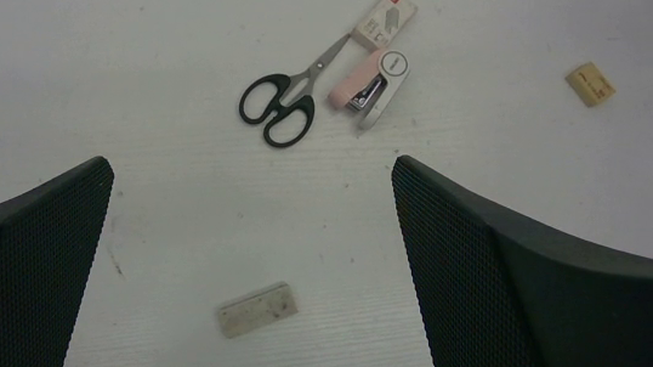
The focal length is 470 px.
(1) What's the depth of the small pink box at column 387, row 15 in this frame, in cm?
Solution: The depth is 39.4 centimeters.
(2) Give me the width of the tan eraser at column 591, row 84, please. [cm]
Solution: Probably around 3.5 centimeters.
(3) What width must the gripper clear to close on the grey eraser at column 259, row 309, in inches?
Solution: About 1.0 inches across.
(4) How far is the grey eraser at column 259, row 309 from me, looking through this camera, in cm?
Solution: That's 33.6 centimeters.
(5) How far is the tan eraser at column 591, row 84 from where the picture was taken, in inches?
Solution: 15.5 inches.
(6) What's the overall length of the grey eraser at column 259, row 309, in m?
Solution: About 0.057 meters.
